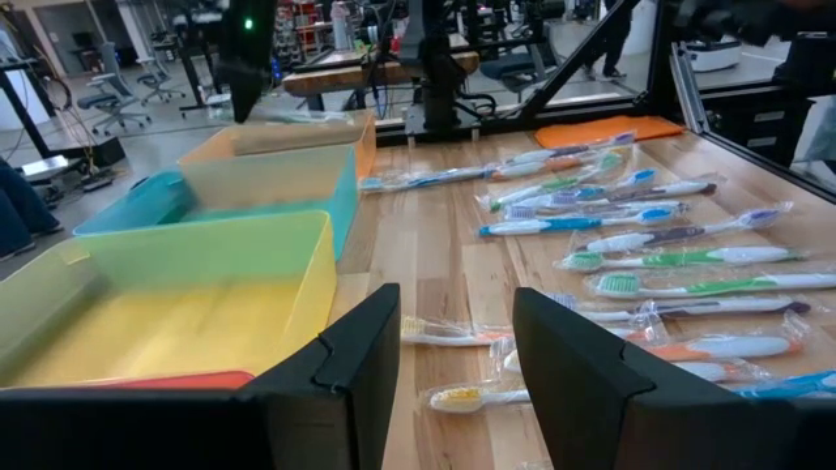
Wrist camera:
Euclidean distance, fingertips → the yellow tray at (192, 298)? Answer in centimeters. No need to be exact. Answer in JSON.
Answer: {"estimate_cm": 39}
